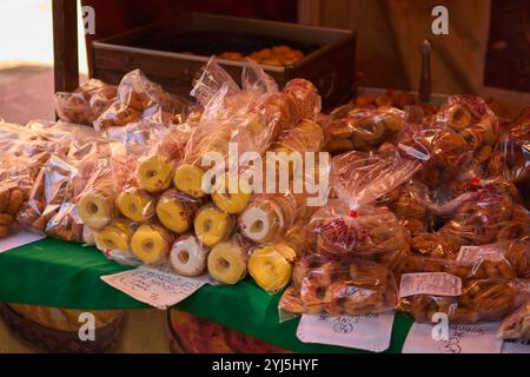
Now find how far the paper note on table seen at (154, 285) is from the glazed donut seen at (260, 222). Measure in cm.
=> 20.8 cm
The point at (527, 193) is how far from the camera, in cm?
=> 208.2 cm
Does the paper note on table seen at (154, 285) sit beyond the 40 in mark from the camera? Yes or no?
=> yes
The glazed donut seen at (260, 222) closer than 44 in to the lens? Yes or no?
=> no
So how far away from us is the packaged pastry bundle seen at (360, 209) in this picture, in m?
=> 1.901 m
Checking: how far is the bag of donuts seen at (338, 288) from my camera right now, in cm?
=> 182.0 cm
